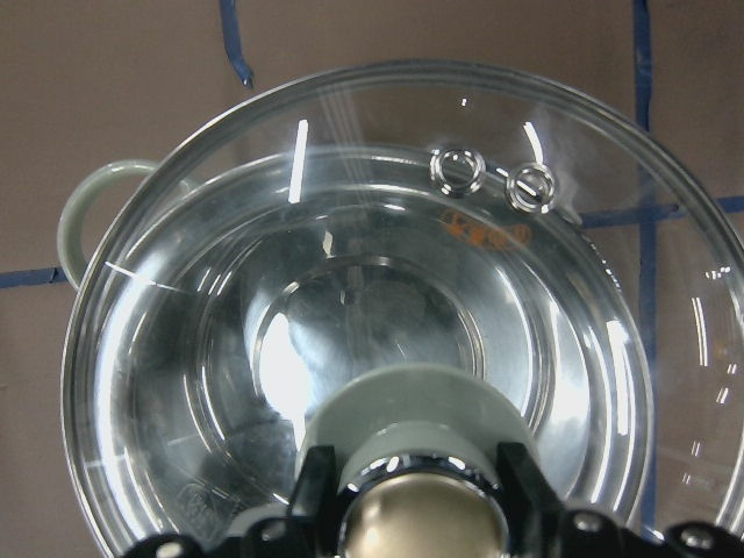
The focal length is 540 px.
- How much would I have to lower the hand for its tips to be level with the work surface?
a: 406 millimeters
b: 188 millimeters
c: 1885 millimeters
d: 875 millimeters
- b
